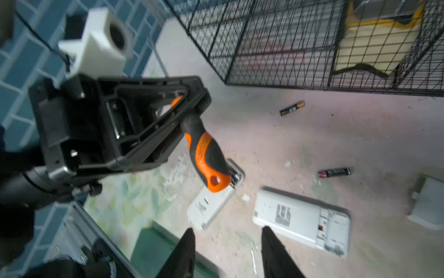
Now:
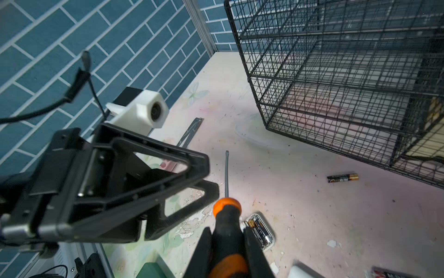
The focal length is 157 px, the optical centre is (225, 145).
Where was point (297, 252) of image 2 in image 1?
[262, 179]
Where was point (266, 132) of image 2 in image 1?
[226, 88]
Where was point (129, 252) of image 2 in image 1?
[127, 227]
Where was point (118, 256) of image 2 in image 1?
[119, 234]
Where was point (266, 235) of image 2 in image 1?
[236, 174]
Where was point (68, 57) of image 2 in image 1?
[1, 58]
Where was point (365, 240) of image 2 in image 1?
[313, 153]
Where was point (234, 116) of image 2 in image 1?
hidden
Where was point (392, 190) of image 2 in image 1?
[331, 106]
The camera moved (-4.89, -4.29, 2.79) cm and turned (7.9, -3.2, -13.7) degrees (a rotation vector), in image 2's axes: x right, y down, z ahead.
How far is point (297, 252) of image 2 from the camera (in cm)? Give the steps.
Match in image 1: (262, 179)
Lens distortion: small, but non-square pixels can throw off triangulation
Depth by eye ≈ 24.5 cm
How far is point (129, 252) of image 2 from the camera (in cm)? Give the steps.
Match in image 1: (127, 227)
Lens distortion: small, but non-square pixels can throw off triangulation
Depth by eye ≈ 36.2 cm
